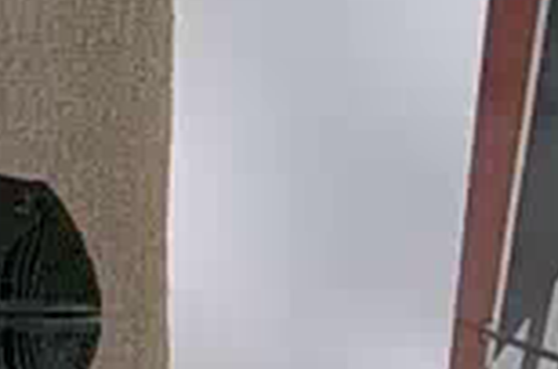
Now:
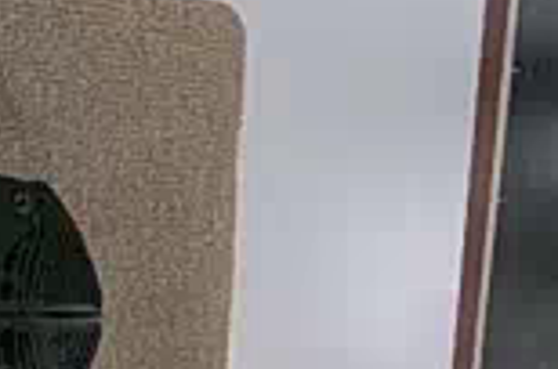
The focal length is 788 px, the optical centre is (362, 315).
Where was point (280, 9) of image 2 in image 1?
out of view
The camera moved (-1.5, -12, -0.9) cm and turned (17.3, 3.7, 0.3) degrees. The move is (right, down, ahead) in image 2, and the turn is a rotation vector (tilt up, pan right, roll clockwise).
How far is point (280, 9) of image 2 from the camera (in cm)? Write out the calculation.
In image 1: out of view, so can't triangulate
Depth ≈ 33.5 cm
